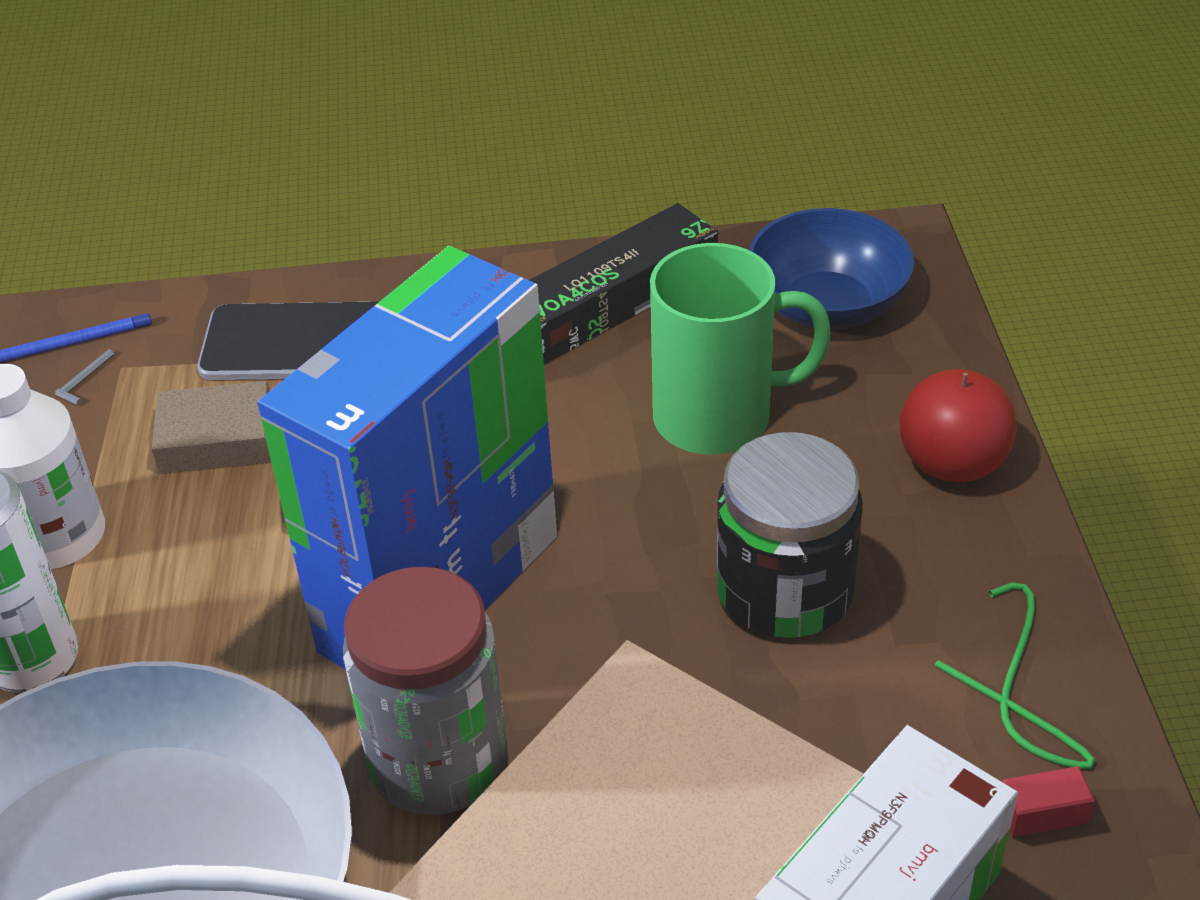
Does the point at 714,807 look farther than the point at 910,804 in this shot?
Yes

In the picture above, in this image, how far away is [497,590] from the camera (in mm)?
1022

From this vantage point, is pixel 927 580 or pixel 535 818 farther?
pixel 927 580

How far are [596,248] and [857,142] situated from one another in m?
1.558

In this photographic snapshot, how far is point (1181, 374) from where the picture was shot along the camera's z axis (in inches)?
89.60

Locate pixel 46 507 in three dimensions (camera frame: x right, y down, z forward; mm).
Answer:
(-323, 34, 1022)

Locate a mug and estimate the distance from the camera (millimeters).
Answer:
(723,355), 1048 millimeters

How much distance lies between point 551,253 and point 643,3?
183.7 cm

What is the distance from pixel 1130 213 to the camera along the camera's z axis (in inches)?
99.27

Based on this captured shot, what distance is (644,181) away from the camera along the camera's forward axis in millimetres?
2619

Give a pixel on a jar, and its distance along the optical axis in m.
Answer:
(788,534), 0.935 m

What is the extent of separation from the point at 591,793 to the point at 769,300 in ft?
1.052

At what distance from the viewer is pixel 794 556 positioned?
3.091 ft

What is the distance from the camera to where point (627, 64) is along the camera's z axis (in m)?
2.849

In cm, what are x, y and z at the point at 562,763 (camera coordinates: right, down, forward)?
(-2.0, 16.3, 91.0)

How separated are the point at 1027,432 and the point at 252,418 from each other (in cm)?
49.1

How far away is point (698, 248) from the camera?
3.545 ft

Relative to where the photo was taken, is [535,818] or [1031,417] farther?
[1031,417]

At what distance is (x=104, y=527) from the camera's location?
1.078 m
